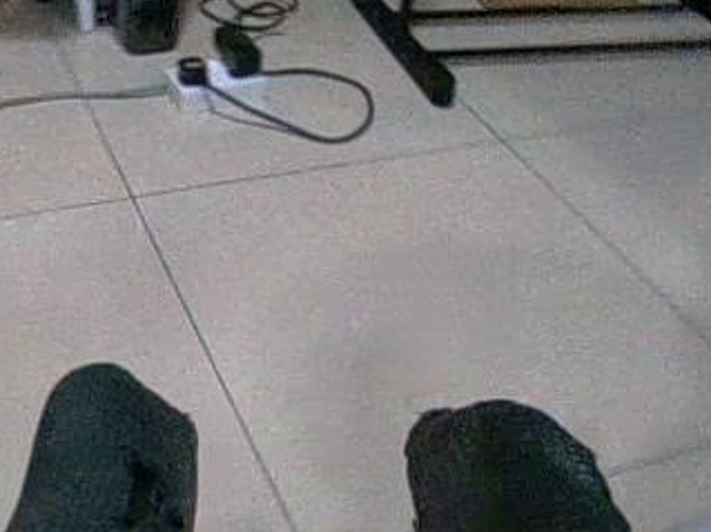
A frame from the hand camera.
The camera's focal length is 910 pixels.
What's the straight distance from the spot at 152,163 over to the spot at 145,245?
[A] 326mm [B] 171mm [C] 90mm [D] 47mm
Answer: [B] 171mm
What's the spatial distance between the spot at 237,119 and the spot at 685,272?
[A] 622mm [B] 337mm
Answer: [A] 622mm
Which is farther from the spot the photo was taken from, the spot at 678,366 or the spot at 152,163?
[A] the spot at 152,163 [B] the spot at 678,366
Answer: [A] the spot at 152,163
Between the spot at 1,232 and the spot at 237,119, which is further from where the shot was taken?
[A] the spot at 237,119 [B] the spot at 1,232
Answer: [A] the spot at 237,119
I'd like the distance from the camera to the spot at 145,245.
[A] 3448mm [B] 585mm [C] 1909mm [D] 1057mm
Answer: [D] 1057mm
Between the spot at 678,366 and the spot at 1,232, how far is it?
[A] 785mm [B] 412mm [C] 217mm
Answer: [A] 785mm
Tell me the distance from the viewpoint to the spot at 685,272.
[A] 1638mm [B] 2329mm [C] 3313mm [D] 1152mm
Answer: [D] 1152mm
